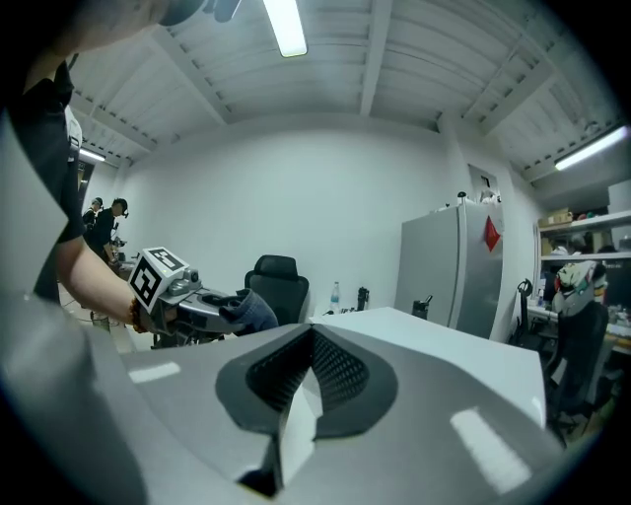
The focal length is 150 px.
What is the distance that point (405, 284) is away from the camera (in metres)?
0.952

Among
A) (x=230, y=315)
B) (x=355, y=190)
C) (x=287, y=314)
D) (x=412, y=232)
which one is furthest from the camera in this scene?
(x=355, y=190)

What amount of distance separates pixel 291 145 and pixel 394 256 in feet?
4.687

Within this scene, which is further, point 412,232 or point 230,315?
point 412,232

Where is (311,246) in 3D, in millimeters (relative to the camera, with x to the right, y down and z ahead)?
(-27, -42, 1227)

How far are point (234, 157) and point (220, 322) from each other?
1.793 metres

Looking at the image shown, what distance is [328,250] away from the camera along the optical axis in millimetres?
1210

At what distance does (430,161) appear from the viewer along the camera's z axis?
3.741ft

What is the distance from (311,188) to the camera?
4.104ft

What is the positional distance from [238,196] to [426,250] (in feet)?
5.307

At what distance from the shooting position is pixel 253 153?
133.1 centimetres

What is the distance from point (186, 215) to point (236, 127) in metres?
1.214

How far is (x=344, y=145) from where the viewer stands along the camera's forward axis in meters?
1.238

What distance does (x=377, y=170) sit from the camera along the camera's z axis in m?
1.196

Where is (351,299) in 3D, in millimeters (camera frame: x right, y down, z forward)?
(305, 397, 1173)

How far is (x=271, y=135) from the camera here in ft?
4.344

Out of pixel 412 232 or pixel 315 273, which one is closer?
pixel 412 232
